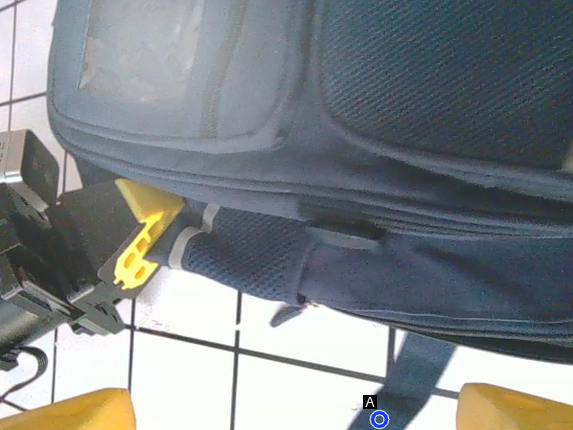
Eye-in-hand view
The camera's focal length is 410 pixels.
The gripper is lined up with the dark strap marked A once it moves 4.8 centimetres to the right and 10.3 centimetres down.
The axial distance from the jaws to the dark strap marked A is 8.9 centimetres.
